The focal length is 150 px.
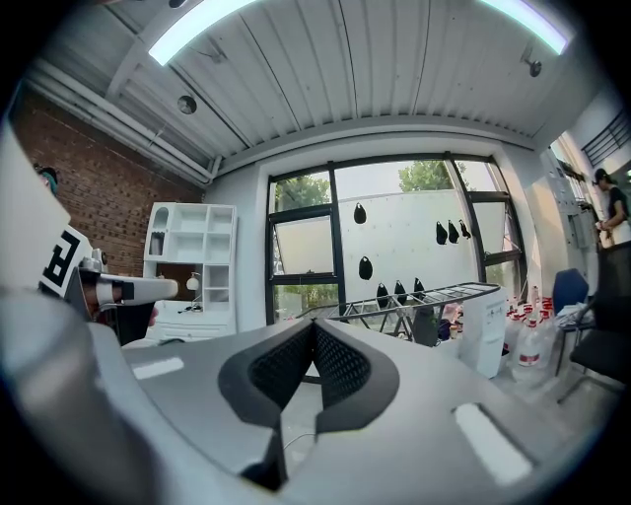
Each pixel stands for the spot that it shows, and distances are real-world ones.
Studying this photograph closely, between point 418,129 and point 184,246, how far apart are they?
3.108 m

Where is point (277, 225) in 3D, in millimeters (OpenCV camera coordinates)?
(-531, -301, 2043)

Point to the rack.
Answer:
[419, 297]

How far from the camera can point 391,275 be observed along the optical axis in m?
1.530

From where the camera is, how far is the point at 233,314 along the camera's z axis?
1388 millimetres

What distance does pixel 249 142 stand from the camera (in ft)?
5.706

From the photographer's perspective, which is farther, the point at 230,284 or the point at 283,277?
the point at 283,277

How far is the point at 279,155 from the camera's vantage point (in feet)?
5.830

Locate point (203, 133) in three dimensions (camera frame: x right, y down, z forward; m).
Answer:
(-1.466, -1.485, 1.395)

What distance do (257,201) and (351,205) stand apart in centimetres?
117.6

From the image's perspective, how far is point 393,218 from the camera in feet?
5.323

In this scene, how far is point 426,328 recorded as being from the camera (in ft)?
3.608

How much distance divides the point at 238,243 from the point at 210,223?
1.327 ft

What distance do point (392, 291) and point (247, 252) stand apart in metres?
1.705

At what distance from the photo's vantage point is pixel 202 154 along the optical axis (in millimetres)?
1758

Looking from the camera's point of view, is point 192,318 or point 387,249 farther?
point 387,249

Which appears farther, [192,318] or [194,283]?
[194,283]

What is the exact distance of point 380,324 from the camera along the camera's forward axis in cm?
150.7
